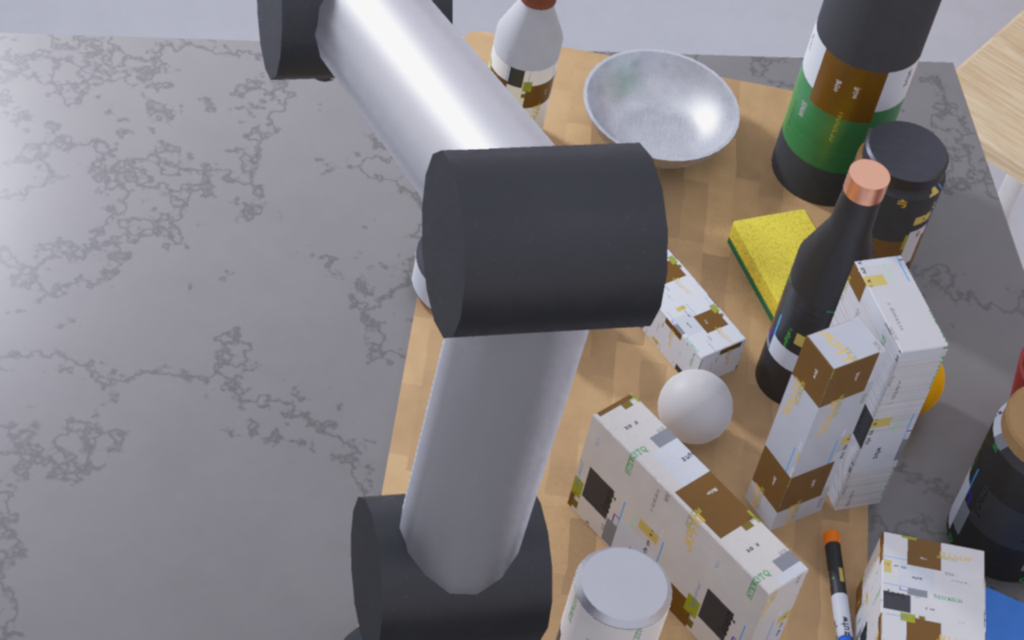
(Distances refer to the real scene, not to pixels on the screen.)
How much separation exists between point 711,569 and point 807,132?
0.467 m

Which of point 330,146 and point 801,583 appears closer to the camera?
point 801,583

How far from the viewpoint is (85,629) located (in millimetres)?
1691

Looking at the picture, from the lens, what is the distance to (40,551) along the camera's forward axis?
172.7 centimetres

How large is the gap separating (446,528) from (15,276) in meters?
0.571

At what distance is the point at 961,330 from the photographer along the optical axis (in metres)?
2.007

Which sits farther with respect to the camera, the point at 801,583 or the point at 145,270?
the point at 145,270

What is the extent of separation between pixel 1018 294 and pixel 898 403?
0.318 metres

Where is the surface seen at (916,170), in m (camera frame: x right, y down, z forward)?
(0.316, -0.116, 1.930)

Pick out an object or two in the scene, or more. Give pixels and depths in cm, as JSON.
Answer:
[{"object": "ball", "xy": [695, 406], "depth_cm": 184.0}, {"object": "bowl", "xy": [662, 106], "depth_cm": 211.7}]

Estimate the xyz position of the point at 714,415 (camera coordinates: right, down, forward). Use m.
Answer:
(0.151, 0.071, 1.843)

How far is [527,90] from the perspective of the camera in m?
1.993

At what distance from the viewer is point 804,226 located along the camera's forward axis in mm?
2017

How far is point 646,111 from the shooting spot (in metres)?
2.109

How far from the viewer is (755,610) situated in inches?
66.46

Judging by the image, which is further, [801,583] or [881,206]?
[881,206]

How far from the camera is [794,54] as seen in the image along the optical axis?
138.98 inches

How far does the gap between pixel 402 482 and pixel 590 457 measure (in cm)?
14.4
